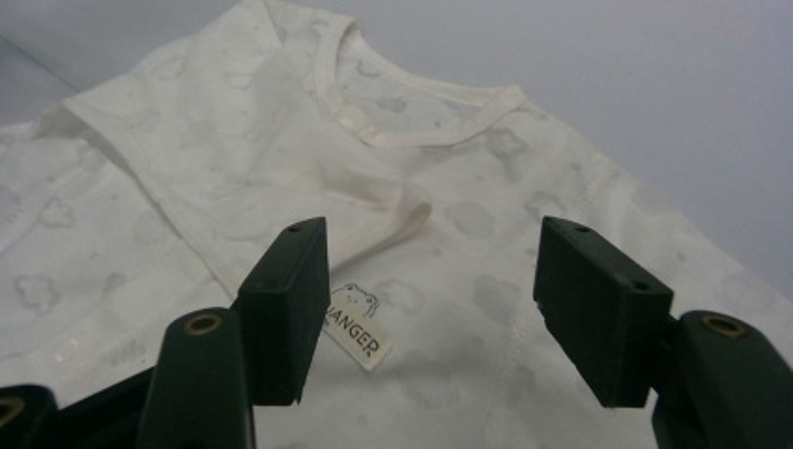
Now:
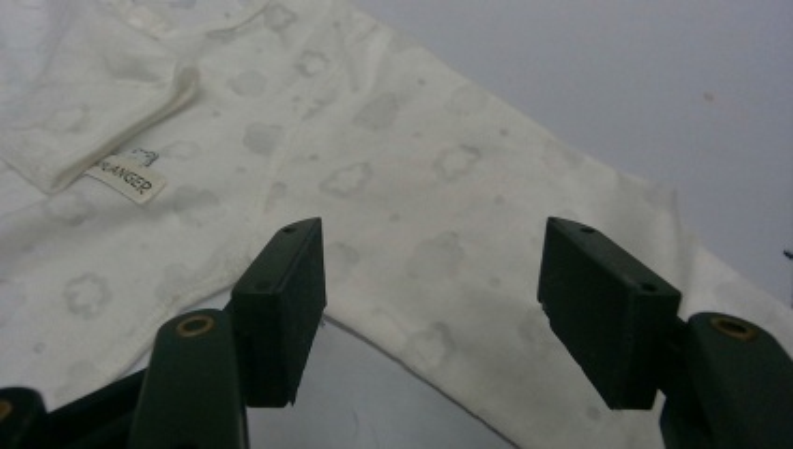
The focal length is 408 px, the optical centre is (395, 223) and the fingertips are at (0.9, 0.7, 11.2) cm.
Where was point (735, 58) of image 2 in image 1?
out of view
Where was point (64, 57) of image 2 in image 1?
[277, 156]
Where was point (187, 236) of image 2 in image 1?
[415, 419]
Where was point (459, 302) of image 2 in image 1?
out of view
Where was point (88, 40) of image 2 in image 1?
[307, 143]
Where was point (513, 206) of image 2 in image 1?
out of view
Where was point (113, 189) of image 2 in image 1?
[337, 345]
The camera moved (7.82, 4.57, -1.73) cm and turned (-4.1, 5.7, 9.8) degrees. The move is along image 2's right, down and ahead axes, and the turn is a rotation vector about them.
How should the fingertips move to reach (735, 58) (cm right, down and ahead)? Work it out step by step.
Match in image 1: out of view, so can't triangulate
Estimated depth: about 17.4 cm
Right of the camera: about 14.7 cm
Down from the camera: about -7.1 cm
Offset = (right, down, depth) - fingertips = (14.7, -7.1, 17.4) - (0.9, 0.7, 11.2) = (13.8, -7.8, 6.2) cm
Would closing now pinch that exact spot? no
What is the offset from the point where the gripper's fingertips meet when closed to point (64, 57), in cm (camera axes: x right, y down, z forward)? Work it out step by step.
Match in image 1: (277, 156)
Lens distortion: small
Without the rotation = (277, 156) rotated by (4.1, -5.7, -9.8) degrees = (217, 149)
Disparity in x = 217 - 64 = 153 px
Pixels from centre = 217 - 395 = -178 px
Depth = (focal length * move right - pixels from centre * move ahead) / disparity = (408 * 7.82 - (-178) * (-1.73)) / 153 = (3190.56 - 307.94) / 153 = 2882.62 / 153 = 18.8 cm
Right of the camera: about -15.4 cm
Down from the camera: about -7.8 cm
Offset = (right, down, depth) - fingertips = (-15.4, -7.8, 18.8) - (0.9, 0.7, 11.2) = (-16.3, -8.5, 7.6) cm
Would closing now pinch that exact spot? no
